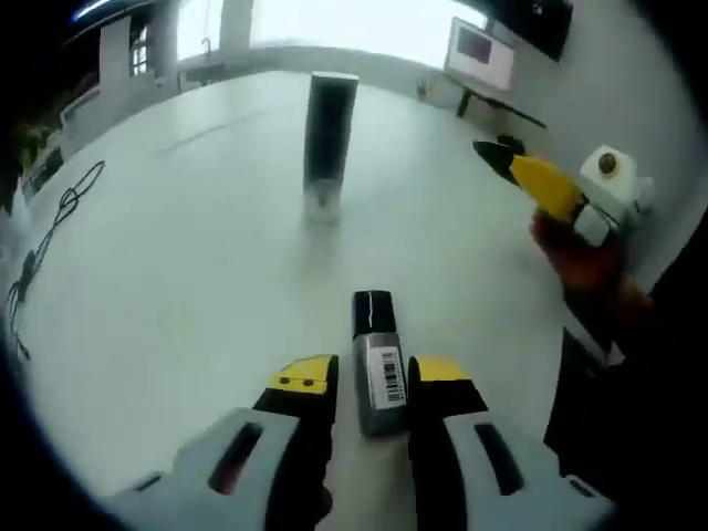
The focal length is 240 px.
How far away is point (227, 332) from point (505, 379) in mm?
204

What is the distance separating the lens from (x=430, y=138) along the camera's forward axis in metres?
0.401

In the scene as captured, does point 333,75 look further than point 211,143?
No

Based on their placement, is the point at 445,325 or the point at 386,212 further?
the point at 386,212

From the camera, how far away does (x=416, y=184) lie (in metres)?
0.275

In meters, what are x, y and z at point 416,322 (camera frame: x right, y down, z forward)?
(0.038, 0.047, 0.159)

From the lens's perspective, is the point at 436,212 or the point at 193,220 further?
the point at 436,212

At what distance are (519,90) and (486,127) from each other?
264mm

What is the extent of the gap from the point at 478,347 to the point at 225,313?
0.184m

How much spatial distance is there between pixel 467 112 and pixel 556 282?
953 mm

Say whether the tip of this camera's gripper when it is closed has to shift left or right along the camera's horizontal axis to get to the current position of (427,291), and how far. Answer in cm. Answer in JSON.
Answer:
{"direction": "right", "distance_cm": 5.4}

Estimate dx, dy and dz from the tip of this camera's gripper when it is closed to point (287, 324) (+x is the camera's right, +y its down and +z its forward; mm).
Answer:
(-46, -6, 17)

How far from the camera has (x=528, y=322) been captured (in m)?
0.175

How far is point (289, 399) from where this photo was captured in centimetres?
7.1

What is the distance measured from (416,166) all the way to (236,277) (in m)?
0.267

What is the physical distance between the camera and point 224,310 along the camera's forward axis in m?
0.137

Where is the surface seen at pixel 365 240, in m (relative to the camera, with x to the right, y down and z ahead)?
(0.003, -0.013, 0.199)

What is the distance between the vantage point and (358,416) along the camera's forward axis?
4.38 inches

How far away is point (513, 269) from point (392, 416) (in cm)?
20.2

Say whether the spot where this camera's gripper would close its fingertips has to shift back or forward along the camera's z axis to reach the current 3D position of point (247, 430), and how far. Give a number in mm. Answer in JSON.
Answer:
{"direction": "back", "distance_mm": 75}

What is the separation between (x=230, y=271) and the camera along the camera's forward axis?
0.513 ft

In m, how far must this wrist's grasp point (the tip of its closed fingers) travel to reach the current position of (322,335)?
0.028

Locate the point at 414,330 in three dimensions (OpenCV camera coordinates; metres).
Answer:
(0.036, 0.051, 0.154)

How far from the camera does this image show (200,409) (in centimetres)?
9.2

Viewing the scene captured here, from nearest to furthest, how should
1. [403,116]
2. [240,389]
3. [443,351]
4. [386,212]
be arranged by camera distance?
[240,389] → [443,351] → [386,212] → [403,116]

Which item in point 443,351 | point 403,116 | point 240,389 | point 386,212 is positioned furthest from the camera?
point 403,116

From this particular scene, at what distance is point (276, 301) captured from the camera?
14.9 cm
